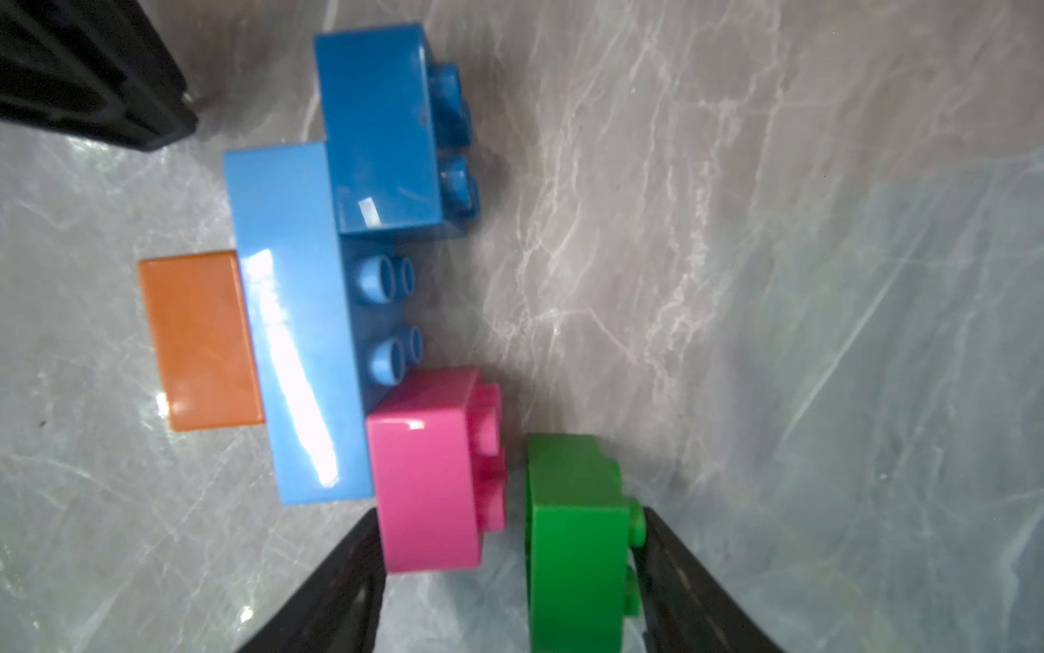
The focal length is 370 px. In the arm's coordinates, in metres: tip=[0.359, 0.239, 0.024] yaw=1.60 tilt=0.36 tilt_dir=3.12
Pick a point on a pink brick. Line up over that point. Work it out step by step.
Pink brick: pixel (429, 469)
Spot straight below the gripper: (513, 527)
Gap right in the picture ≈ -0.016 m
Gap up in the picture ≈ 0.025 m
Picture right, in the arm's axes = (cos(yaw), sin(yaw)) = (cos(1.60), sin(1.60)) = (-0.029, 1.000)
Picture up, in the arm's axes = (-sin(yaw), cos(yaw)) = (-1.000, -0.029)
Move = gap right · picture right + gap up · picture up = -0.016 · (-0.029, 1.000) + 0.025 · (-1.000, -0.029) = (-0.025, -0.017) m
New position = tip + move = (0.359, 0.239) + (-0.025, -0.017) = (0.334, 0.222) m
Length of the move = √((-0.025)² + (-0.017)²) = 0.030 m
Lined up before the move (within 0.02 m)? 0.030 ≥ 0.02, so no
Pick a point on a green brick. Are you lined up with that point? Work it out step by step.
Green brick: pixel (572, 536)
Spot straight below the gripper: (513, 527)
Gap right in the picture ≈ 0.012 m
Gap up in the picture ≈ 0.013 m (measured parallel to the ground, though from here the point appears below the landing spot)
Picture right, in the arm's axes = (cos(yaw), sin(yaw)) = (cos(1.60), sin(1.60)) = (-0.029, 1.000)
Picture up, in the arm's axes = (-sin(yaw), cos(yaw)) = (-1.000, -0.029)
Move = gap right · picture right + gap up · picture up = 0.012 · (-0.029, 1.000) + 0.013 · (-1.000, -0.029) = (-0.013, 0.012) m
New position = tip + move = (0.359, 0.239) + (-0.013, 0.012) = (0.346, 0.251) m
Length of the move = √((-0.013)² + 0.012²) = 0.018 m
Lined up (within 0.02 m)? 0.018 < 0.02, so yes
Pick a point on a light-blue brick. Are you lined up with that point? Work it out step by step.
Light-blue brick: pixel (294, 321)
Spot straight below the gripper: (513, 527)
Gap right in the picture ≈ -0.041 m
Gap up in the picture ≈ 0.052 m
Picture right, in the arm's axes = (cos(yaw), sin(yaw)) = (cos(1.60), sin(1.60)) = (-0.029, 1.000)
Picture up, in the arm's axes = (-sin(yaw), cos(yaw)) = (-1.000, -0.029)
Move = gap right · picture right + gap up · picture up = -0.041 · (-0.029, 1.000) + 0.052 · (-1.000, -0.029) = (-0.051, -0.043) m
New position = tip + move = (0.359, 0.239) + (-0.051, -0.043) = (0.308, 0.196) m
Length of the move = √((-0.051)² + (-0.043)²) = 0.067 m
Lined up (within 0.02 m)? 0.067 ≥ 0.02, so no
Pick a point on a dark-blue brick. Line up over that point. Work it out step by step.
Dark-blue brick: pixel (376, 130)
Spot straight below the gripper: (513, 527)
Gap right in the picture ≈ -0.026 m
Gap up in the picture ≈ 0.085 m
Picture right, in the arm's axes = (cos(yaw), sin(yaw)) = (cos(1.60), sin(1.60)) = (-0.029, 1.000)
Picture up, in the arm's axes = (-sin(yaw), cos(yaw)) = (-1.000, -0.029)
Move = gap right · picture right + gap up · picture up = -0.026 · (-0.029, 1.000) + 0.085 · (-1.000, -0.029) = (-0.084, -0.028) m
New position = tip + move = (0.359, 0.239) + (-0.084, -0.028) = (0.275, 0.211) m
Length of the move = √((-0.084)² + (-0.028)²) = 0.089 m
Lined up before the move (within 0.02 m)? 0.089 ≥ 0.02, so no
